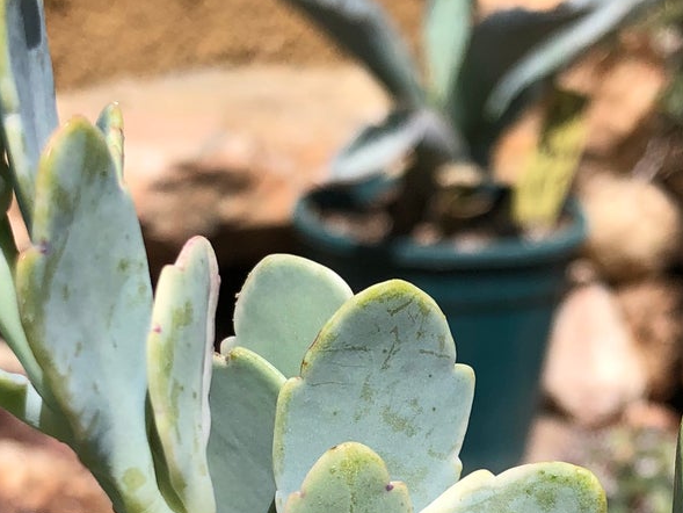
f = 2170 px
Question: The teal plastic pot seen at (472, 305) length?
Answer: 11.4 cm.

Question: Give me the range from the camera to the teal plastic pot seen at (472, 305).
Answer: 81.7 cm.

